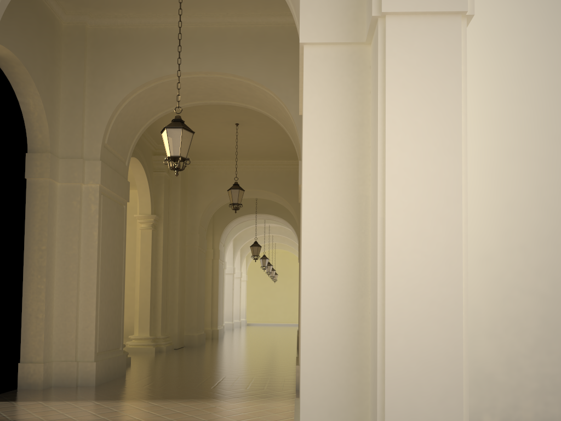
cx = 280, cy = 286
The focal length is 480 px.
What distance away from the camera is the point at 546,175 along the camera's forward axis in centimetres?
523

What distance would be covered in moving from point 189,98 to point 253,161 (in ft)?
24.1

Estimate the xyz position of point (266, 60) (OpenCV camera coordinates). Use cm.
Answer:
(-25, -405, 857)

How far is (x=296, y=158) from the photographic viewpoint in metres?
16.6

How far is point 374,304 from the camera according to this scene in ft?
11.9

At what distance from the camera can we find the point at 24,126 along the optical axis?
815 cm

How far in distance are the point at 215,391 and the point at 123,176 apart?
15.8 feet

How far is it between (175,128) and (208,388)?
4.27 metres

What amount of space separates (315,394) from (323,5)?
10.4 feet

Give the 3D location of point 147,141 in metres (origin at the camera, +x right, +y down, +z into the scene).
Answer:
(-4.05, -4.43, 14.56)

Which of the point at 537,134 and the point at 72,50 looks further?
the point at 72,50

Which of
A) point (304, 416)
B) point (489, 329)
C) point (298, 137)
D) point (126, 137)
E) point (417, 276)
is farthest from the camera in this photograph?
point (126, 137)

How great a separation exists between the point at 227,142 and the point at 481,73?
10.8m

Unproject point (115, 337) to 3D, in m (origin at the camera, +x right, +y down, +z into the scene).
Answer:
(-3.24, 0.99, 9.41)

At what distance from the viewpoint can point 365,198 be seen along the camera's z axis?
12.7ft

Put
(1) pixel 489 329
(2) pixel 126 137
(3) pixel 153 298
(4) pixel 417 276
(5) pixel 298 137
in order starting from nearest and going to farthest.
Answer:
(4) pixel 417 276, (1) pixel 489 329, (5) pixel 298 137, (2) pixel 126 137, (3) pixel 153 298

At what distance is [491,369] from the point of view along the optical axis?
516 centimetres

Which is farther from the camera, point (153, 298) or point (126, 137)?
point (153, 298)

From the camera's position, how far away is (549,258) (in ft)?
17.0

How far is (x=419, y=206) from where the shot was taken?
347cm

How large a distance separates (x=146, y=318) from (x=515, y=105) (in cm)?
1211

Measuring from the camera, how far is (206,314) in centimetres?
2137

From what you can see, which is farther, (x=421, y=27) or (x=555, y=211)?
(x=555, y=211)
